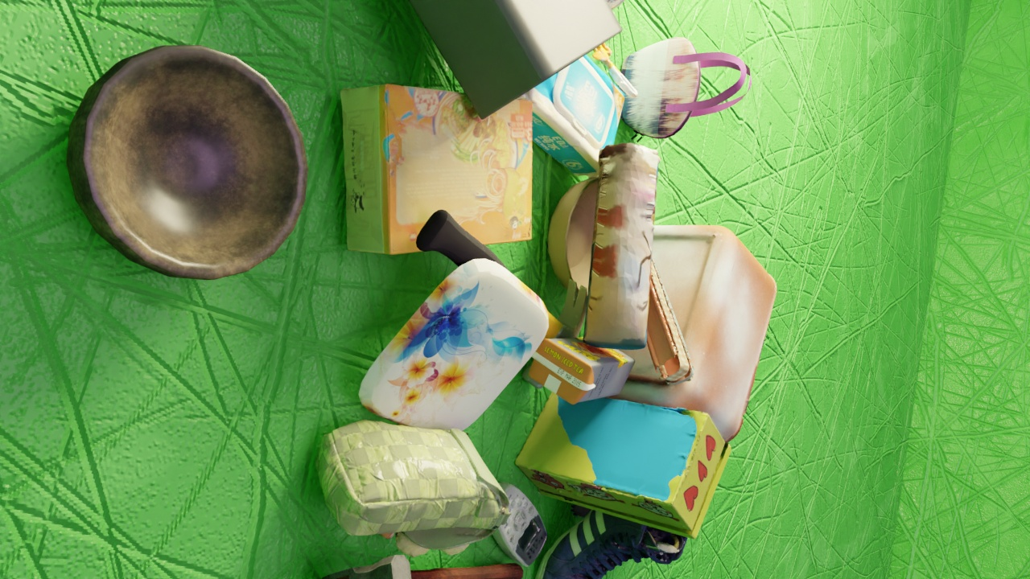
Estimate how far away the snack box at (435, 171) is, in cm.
71.2
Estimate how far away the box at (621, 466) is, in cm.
86.2
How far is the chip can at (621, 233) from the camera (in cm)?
84.1
